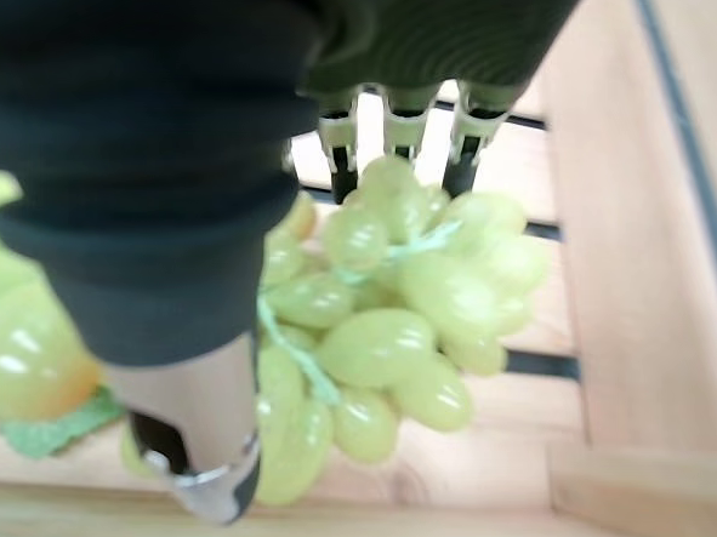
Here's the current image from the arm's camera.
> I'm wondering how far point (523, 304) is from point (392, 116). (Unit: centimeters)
Somewhere around 9.0 cm.
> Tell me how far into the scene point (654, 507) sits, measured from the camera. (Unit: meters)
Somewhere near 0.145 m.
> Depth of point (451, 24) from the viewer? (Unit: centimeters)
It's roughly 7.1 cm from the lens.
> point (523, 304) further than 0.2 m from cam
No.
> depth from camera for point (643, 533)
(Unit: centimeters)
Somewhere near 14.7 cm.
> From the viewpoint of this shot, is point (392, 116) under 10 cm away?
No.
